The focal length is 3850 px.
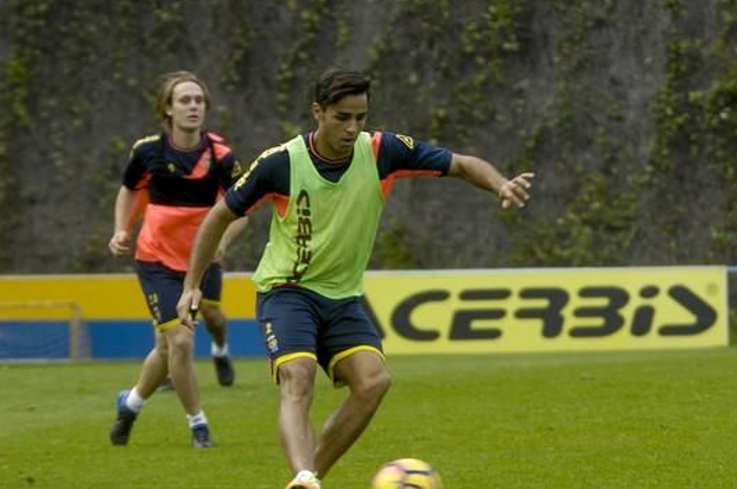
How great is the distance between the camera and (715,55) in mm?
49273

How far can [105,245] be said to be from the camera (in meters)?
52.6

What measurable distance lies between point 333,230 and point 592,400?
1151 centimetres

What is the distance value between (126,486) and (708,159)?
30984mm

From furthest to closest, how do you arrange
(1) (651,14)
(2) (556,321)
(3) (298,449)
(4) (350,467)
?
(1) (651,14) > (2) (556,321) > (4) (350,467) > (3) (298,449)

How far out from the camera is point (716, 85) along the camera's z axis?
4908 cm

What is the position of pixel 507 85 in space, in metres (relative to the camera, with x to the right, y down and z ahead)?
(1.83, -2.08, 50.47)

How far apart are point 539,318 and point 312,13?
35.8 ft

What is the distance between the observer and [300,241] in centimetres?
1633

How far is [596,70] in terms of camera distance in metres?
50.0

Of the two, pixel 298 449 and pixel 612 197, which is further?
pixel 612 197

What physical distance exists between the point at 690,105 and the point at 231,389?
17984 millimetres

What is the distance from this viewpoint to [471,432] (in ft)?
78.6

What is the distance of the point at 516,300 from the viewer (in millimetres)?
41617

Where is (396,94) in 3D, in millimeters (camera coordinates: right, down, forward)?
(369, -1993, 51006)

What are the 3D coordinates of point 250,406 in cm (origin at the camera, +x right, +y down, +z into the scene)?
(-89, 121, 2884)

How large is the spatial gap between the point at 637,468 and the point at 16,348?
2501cm

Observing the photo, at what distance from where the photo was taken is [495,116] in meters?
50.5

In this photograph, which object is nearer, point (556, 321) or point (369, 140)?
point (369, 140)

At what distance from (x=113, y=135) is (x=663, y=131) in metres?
7.79

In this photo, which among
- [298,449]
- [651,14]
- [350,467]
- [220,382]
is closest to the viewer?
[298,449]

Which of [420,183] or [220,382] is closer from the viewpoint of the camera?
[220,382]

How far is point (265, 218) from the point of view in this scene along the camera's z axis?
172 feet
